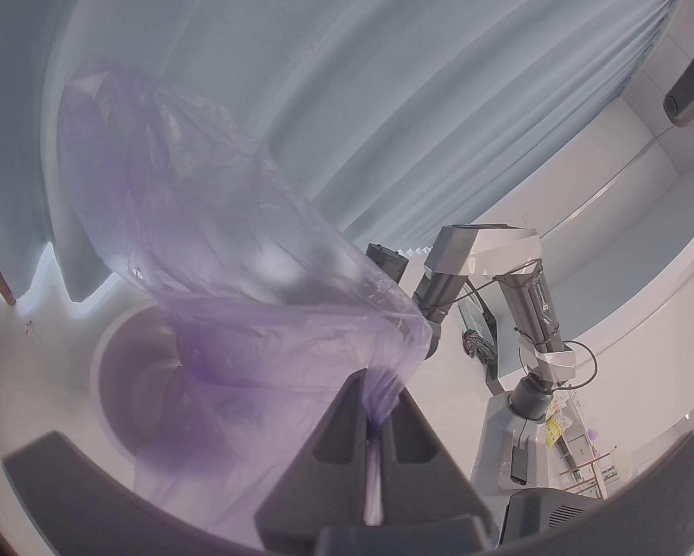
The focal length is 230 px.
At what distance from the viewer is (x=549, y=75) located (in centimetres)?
37.6

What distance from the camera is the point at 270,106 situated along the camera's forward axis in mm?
204

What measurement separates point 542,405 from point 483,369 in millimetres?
1337

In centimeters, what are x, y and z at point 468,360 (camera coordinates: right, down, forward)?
(78.8, 55.9, 137.6)

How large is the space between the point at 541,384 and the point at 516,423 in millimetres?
88

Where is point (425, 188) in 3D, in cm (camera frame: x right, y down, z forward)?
(28.5, -32.4, 77.4)

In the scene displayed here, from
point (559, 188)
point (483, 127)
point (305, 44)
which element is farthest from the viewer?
point (559, 188)

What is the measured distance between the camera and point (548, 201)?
5.475ft

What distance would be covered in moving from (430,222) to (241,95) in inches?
47.22

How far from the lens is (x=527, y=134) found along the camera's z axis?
74.6cm

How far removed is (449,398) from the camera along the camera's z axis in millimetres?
992

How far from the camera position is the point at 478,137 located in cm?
55.7

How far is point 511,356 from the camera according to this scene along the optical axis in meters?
1.425

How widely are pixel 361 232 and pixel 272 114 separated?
611mm

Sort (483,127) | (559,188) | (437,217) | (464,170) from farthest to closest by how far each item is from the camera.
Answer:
(559,188), (437,217), (464,170), (483,127)

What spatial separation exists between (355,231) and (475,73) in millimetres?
588

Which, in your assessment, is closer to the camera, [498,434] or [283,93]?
[283,93]

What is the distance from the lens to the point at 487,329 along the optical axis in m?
1.789

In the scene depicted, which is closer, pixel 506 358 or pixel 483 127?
pixel 483 127

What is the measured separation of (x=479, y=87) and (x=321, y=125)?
1.175 ft

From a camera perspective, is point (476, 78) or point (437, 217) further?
point (437, 217)

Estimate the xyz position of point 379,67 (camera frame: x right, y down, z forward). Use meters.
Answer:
(0.042, -0.306, 0.256)

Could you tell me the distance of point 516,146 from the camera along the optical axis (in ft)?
2.652
